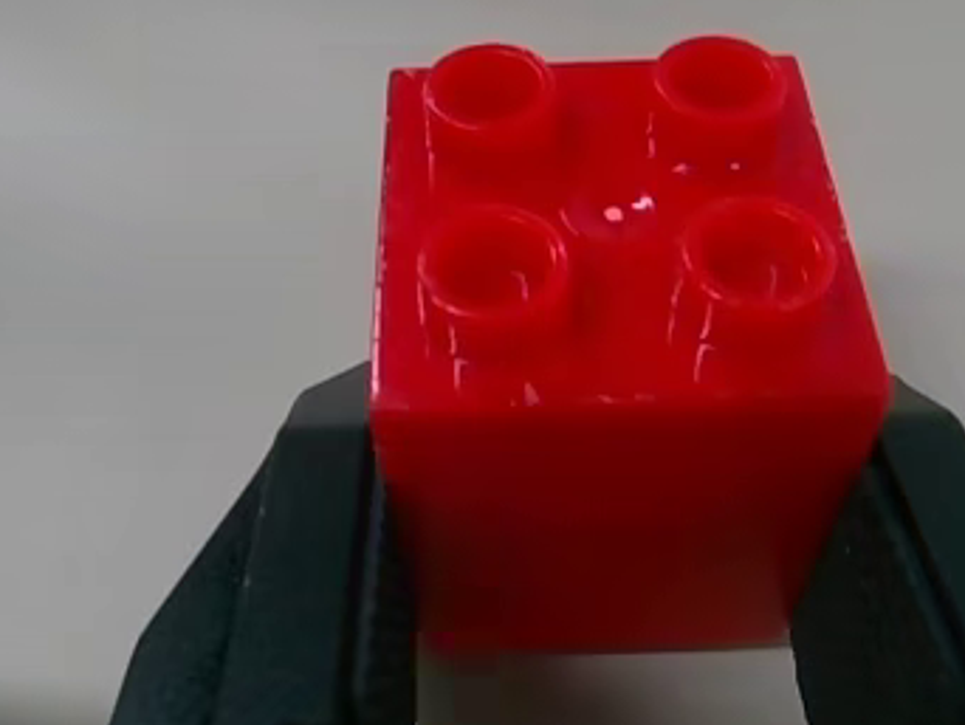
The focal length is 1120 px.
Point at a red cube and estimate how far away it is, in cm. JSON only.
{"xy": [627, 385], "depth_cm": 6.7}
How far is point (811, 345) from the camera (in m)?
0.068
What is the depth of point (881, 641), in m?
0.068
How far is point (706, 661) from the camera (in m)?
0.090
